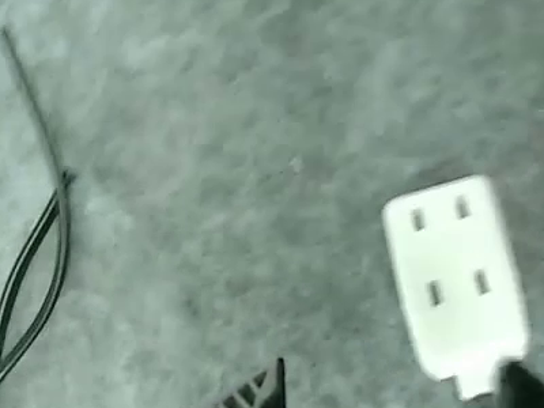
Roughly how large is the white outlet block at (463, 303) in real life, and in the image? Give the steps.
Physical size ≈ 5.5 cm
Edges: (433, 187), (486, 391)
Apparent size = sqrt((486 - 433)^2 + (391 - 187)^2) = 211 px
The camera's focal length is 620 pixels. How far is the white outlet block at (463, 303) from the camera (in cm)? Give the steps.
Depth = focal length * physical size / apparent size = 620 * 5.5 / 211 = 16.2 cm
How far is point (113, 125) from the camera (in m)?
0.165
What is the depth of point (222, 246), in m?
0.167
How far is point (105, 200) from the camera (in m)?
0.169
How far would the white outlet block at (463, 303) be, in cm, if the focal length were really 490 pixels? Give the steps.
Depth = focal length * physical size / apparent size = 490 * 5.5 / 211 = 12.8 cm
